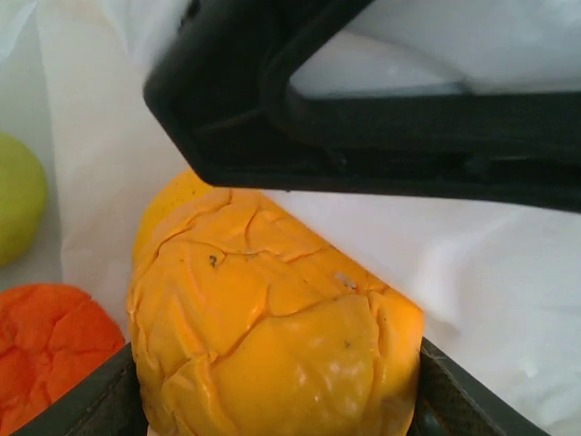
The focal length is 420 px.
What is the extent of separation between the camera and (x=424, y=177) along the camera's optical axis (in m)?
0.047

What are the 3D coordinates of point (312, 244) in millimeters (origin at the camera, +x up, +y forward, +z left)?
(-5, 79, -4)

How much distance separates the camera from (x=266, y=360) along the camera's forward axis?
6.8 centimetres

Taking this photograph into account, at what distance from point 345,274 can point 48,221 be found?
0.170m

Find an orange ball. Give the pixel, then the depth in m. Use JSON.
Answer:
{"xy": [18, 369], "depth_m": 0.126}

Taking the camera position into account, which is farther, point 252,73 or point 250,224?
point 250,224

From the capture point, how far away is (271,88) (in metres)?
0.045

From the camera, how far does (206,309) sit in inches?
2.82

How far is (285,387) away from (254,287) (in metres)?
0.017

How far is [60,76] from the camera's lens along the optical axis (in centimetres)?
22.6

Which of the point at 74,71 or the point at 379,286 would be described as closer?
the point at 379,286

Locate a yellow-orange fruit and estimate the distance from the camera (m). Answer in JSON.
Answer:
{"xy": [272, 343], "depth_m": 0.068}

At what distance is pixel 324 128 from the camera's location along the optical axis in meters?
0.047

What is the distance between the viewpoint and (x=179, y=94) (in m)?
0.046

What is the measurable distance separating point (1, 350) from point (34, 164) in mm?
74

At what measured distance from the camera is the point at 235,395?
0.067 metres

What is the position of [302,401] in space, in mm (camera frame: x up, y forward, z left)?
(-30, 67, -2)

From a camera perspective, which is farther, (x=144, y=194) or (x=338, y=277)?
(x=144, y=194)

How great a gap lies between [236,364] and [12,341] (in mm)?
103
